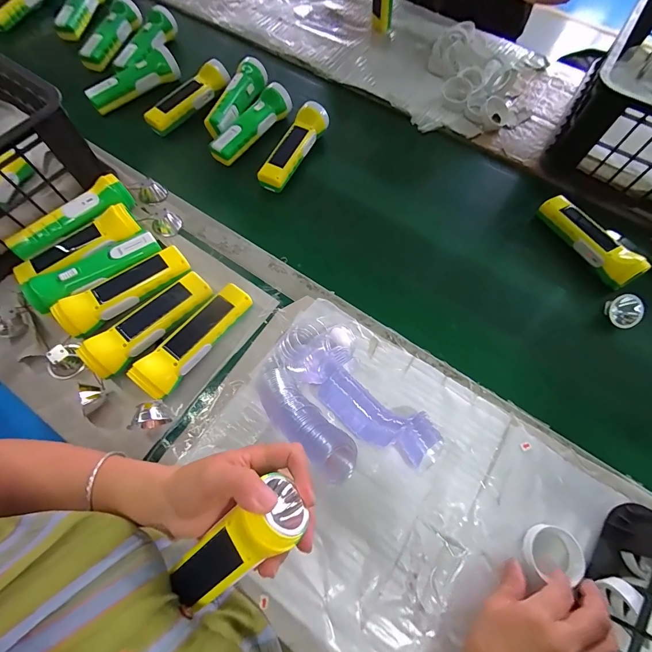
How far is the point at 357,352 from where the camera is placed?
0.434 m

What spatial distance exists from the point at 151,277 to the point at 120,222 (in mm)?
94

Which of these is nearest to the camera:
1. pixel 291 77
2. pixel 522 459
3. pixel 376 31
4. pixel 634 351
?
pixel 522 459

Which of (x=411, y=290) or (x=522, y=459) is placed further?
(x=411, y=290)

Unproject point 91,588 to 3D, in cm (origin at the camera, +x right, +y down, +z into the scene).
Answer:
(-14.4, 16.1, 20.7)

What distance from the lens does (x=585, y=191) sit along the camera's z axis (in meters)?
0.578

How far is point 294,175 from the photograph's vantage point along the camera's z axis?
57.4 cm

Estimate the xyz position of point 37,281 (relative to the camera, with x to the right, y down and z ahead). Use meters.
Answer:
(-0.360, -0.056, 0.421)

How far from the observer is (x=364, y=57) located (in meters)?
0.727

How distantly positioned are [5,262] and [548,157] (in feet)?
2.836

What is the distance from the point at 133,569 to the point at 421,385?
0.329 meters

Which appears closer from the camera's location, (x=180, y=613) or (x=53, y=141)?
(x=180, y=613)

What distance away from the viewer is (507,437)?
399 millimetres

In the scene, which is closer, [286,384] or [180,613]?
[180,613]

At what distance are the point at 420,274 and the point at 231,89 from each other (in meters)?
0.472

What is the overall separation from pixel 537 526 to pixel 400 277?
1.285 ft

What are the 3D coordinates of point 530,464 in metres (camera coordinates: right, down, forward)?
(0.236, 0.159, 0.387)

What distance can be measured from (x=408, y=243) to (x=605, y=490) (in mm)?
411

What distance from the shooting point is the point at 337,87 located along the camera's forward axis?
69.0 centimetres

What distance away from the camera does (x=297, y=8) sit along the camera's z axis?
0.824 metres

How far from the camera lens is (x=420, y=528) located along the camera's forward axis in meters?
0.360

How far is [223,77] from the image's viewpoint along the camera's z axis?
2.115 feet

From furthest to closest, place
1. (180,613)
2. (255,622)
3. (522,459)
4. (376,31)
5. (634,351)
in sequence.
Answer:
(376,31) > (634,351) > (522,459) > (255,622) > (180,613)
